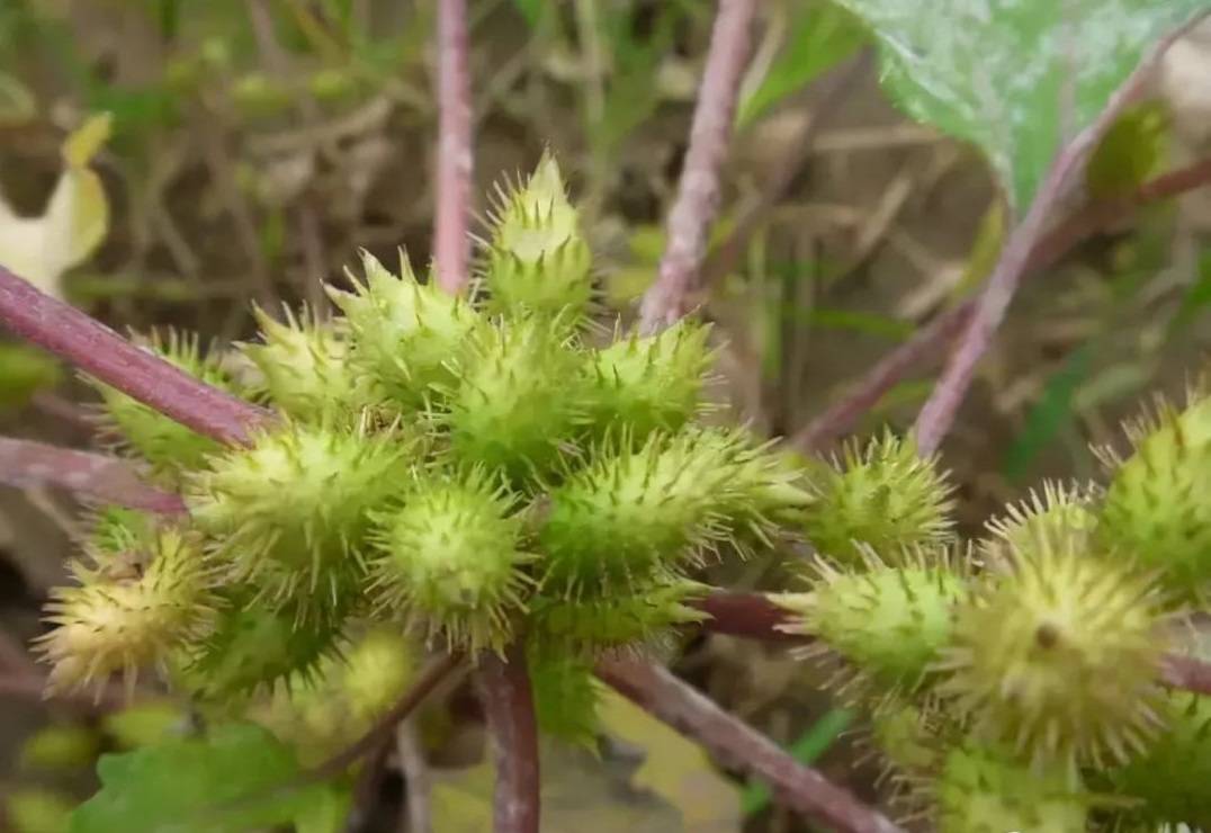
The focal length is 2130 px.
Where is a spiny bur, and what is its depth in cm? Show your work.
Pixel: (1060, 654)
Edges: (1025, 547), (1096, 763)
Size in the image = √((1096 - 1025)² + (763 - 547)²) = 227 px
Physical size ≈ 1.7 cm
Distance = focal length × physical size / size in the image = 2130 × 1.7 / 227 = 16.0 cm
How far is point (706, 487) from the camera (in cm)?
16.9
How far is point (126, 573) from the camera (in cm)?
17.7
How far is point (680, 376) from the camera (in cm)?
17.5
